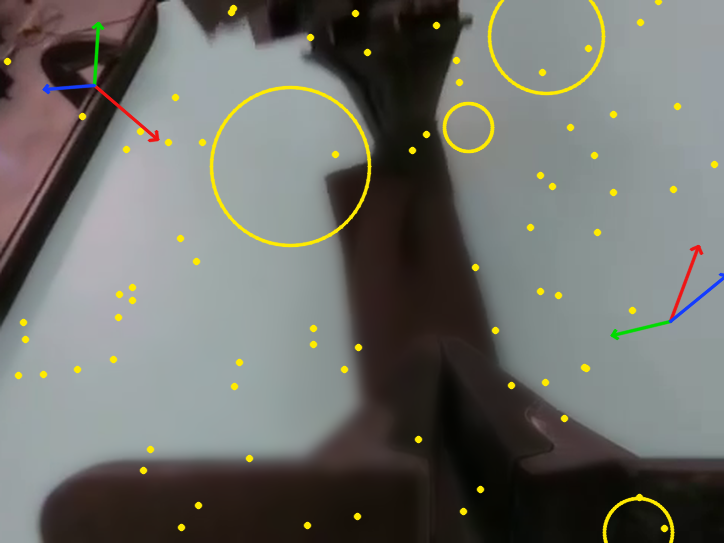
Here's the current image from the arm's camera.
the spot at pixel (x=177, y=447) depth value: 10.2 inches
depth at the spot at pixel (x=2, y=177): 96.6 inches
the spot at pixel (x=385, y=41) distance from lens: 8.6 inches
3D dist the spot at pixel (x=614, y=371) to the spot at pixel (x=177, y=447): 8.5 inches
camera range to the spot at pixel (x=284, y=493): 1.4 inches
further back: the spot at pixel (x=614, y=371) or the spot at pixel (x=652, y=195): the spot at pixel (x=652, y=195)
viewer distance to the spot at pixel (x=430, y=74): 9.3 inches
